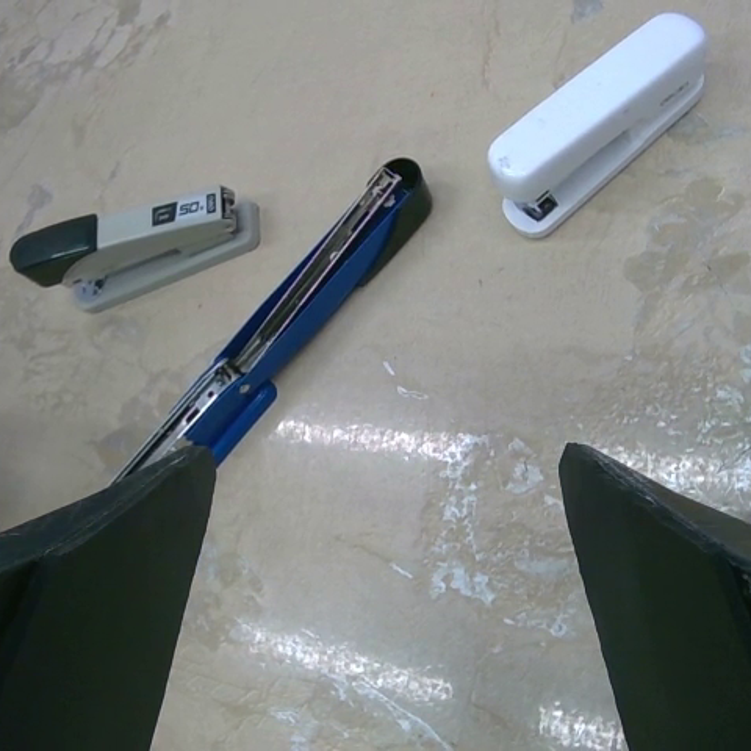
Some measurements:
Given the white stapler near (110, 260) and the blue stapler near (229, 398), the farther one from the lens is the white stapler.
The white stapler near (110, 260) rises 6.0 centimetres from the tabletop.
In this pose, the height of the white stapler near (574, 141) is 5.3 centimetres.
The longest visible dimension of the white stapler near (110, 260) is 14.9 centimetres.
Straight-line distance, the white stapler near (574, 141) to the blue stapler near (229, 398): 20.6 centimetres.
